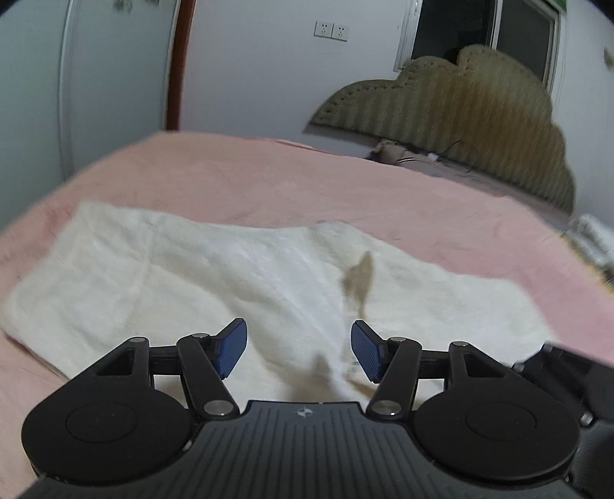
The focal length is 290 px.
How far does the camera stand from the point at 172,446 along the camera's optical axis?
4.8cm

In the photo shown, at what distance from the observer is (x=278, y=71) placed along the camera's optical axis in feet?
3.999

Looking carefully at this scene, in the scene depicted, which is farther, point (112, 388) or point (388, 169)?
point (388, 169)

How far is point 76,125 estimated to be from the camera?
64.5cm

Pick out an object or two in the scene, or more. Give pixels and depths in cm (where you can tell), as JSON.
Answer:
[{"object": "bed", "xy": [268, 180], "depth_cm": 49.9}, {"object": "double wall socket", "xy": [331, 30], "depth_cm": 109.9}, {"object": "dark window", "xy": [453, 34]}, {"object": "cream pants", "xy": [238, 276]}]

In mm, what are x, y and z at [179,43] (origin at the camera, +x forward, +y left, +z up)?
(1051, 644, 1099)

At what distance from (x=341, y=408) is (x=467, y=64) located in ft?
5.621

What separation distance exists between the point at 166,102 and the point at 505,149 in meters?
1.883

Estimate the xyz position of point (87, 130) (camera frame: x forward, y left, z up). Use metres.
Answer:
(0.713, 0.757, 0.455)

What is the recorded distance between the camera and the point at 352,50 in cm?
115.3

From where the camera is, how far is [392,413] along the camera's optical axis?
0.197 feet

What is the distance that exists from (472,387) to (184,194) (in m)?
0.432

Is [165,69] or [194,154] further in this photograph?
[165,69]

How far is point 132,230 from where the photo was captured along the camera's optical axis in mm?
246

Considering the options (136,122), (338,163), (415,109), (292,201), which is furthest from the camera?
(415,109)

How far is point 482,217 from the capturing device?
0.597 metres

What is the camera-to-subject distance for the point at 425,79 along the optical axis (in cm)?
116.9

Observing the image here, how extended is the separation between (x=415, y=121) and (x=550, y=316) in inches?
49.39
